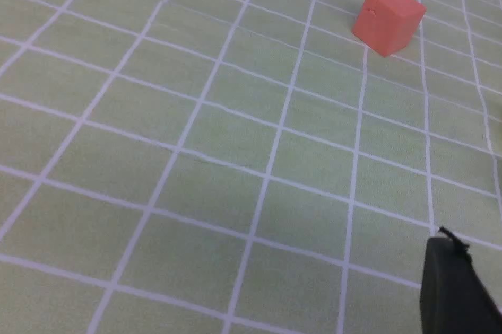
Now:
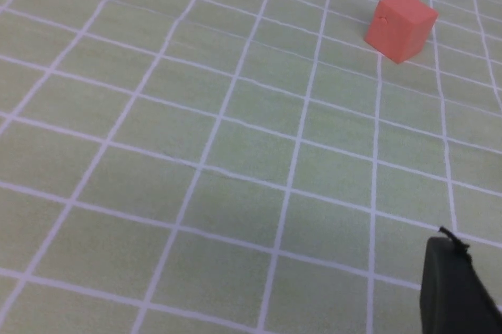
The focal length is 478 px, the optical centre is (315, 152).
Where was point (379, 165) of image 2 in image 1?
[360, 156]
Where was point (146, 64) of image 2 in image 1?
[126, 44]
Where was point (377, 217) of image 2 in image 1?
[355, 207]
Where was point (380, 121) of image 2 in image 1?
[363, 113]
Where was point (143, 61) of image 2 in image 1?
[124, 41]
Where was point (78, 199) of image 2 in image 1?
[48, 176]
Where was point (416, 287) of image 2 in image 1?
[392, 279]
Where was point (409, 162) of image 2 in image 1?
[390, 155]
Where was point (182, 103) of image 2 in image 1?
[162, 85]
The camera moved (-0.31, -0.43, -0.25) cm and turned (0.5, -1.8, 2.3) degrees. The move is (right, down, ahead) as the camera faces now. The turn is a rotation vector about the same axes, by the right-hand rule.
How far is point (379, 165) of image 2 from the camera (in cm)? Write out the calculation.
In image 1: (360, 156)
Lens distortion: small
With the camera's turn undone = (360, 156) rotated by (-0.5, 1.8, -2.3) degrees = (375, 158)
Parallax in y = 158 - 165 = -7 px, too small to triangulate
Depth by eye ≈ 28.9 cm
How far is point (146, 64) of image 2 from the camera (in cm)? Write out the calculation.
In image 1: (126, 44)
Lens distortion: small
With the camera's turn undone = (126, 44) rotated by (-0.5, 1.8, -2.3) degrees = (139, 57)
Parallax in x = 139 - 146 = -7 px, too small to triangulate
Depth by eye ≈ 29.4 cm
